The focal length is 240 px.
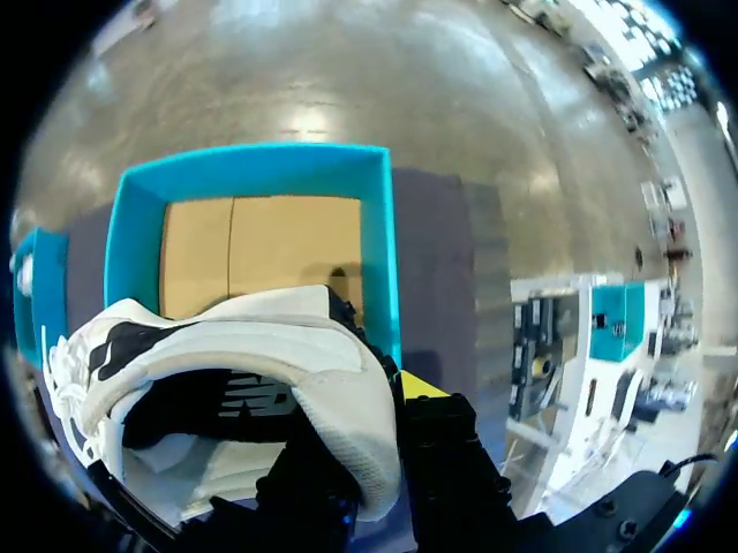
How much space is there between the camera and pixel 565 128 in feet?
6.550

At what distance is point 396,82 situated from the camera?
1.296m

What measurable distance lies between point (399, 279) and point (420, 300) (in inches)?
1.99

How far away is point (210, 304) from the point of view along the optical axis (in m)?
0.302

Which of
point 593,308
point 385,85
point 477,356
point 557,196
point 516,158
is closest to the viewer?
point 477,356

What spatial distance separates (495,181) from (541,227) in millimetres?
550

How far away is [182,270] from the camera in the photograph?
28.7cm

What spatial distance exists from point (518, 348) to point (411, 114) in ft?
5.036

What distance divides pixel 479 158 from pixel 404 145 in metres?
0.569

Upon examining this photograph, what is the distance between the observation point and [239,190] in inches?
11.78

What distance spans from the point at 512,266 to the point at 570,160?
6.036 ft

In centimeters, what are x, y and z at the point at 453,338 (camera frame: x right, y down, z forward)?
(12.5, 10.0, 42.2)

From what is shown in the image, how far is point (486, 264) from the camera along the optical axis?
0.451m

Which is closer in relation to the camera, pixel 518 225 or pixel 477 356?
pixel 477 356

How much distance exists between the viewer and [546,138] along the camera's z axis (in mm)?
1775

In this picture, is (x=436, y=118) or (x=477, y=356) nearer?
(x=477, y=356)

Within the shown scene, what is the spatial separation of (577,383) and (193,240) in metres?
1.203

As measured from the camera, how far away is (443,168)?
1.350 metres

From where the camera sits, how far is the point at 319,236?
1.173 feet

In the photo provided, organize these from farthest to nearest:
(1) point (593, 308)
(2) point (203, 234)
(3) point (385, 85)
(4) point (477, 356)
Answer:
(3) point (385, 85) → (1) point (593, 308) → (4) point (477, 356) → (2) point (203, 234)

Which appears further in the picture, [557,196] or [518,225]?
[557,196]

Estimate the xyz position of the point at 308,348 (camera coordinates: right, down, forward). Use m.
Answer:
(-0.027, 0.023, 0.080)

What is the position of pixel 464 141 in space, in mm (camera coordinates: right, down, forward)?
(548, -990, 1416)
